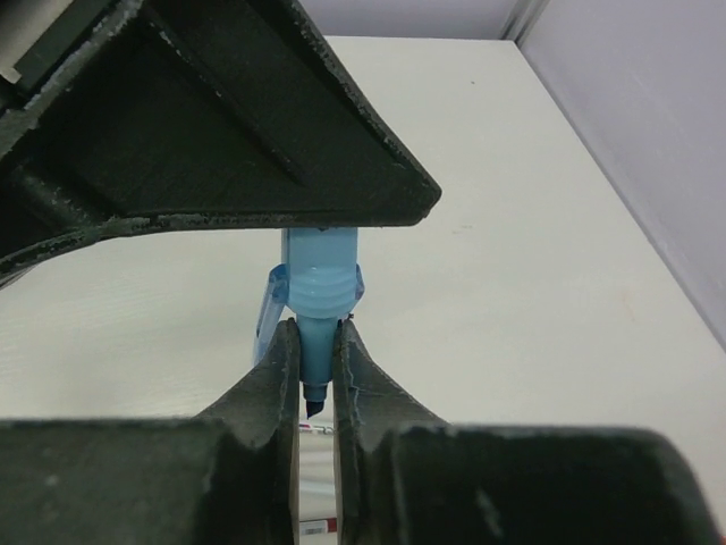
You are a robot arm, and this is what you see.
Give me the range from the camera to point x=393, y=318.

0.461 m

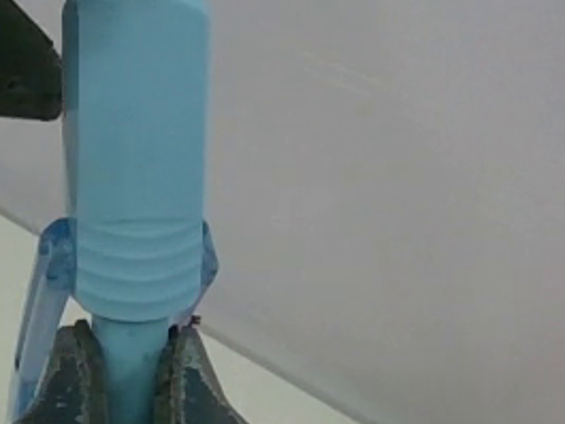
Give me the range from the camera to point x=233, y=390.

0.690 m

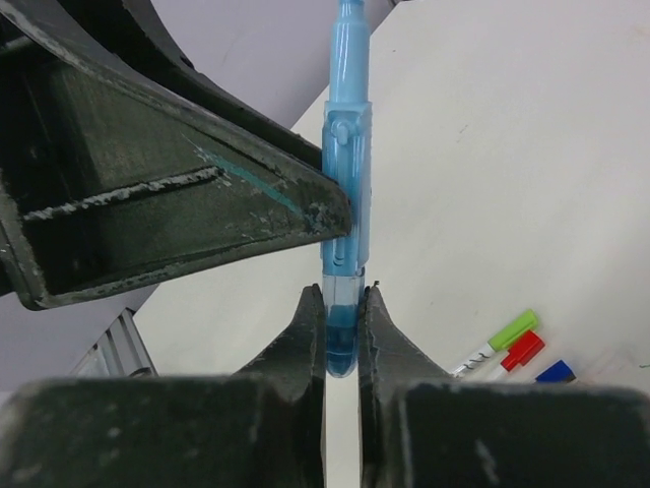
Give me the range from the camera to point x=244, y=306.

0.548 m

